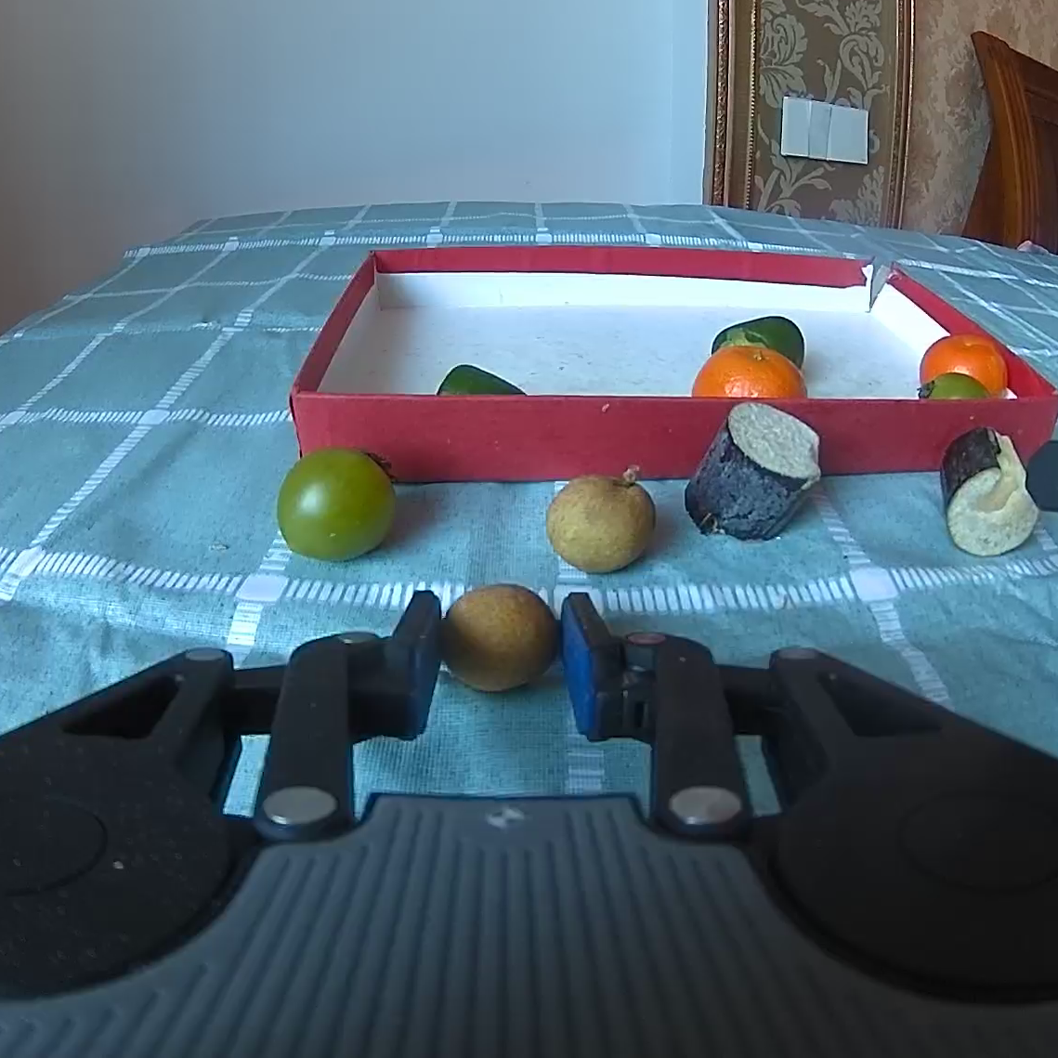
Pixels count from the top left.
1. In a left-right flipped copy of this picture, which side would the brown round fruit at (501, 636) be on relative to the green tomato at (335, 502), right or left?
left
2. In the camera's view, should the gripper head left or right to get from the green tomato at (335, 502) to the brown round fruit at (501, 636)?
right
